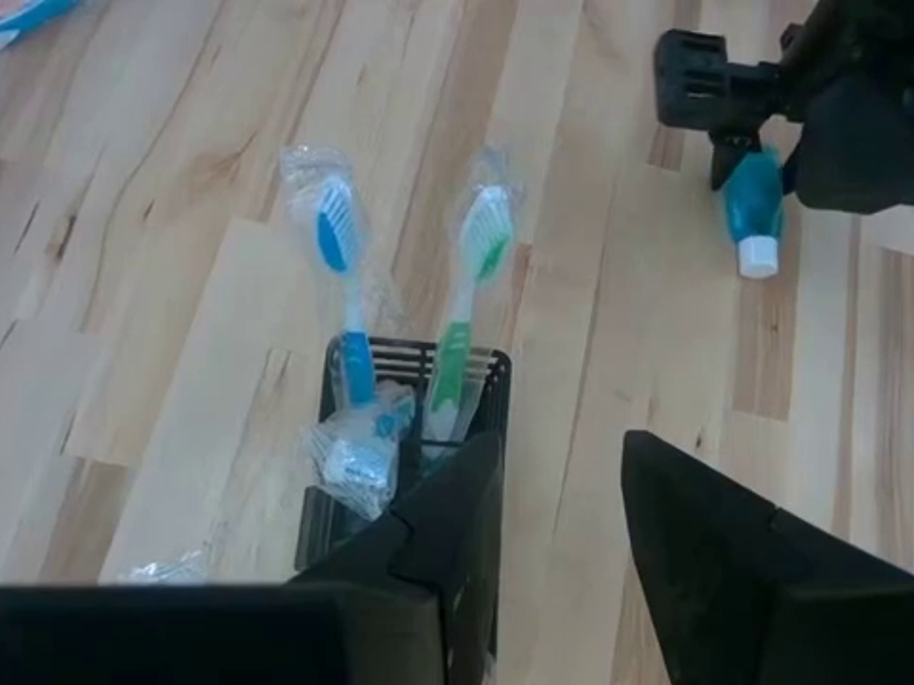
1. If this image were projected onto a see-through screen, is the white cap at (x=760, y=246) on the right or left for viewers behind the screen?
Left
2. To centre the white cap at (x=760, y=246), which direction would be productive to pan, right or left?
Right
